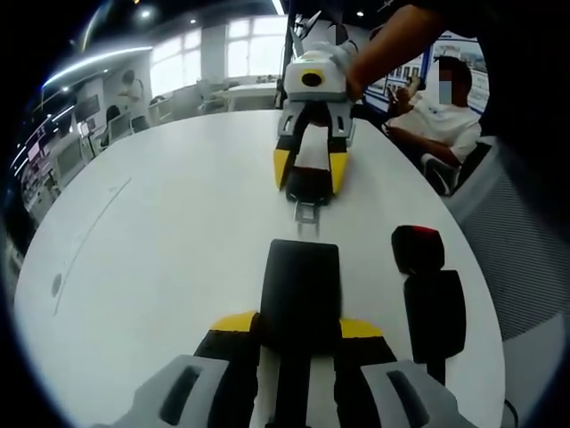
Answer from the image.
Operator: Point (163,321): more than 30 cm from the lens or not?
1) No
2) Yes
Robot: 1
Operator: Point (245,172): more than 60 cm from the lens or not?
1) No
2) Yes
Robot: 1
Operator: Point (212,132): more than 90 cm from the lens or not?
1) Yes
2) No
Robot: 2
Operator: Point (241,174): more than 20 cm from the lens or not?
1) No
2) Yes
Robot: 2
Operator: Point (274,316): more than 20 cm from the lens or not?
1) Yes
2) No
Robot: 2
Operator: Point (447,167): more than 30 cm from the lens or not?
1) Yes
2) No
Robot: 1
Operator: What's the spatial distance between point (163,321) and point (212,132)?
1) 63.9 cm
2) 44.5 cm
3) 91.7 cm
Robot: 2
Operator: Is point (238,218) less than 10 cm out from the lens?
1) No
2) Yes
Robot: 1
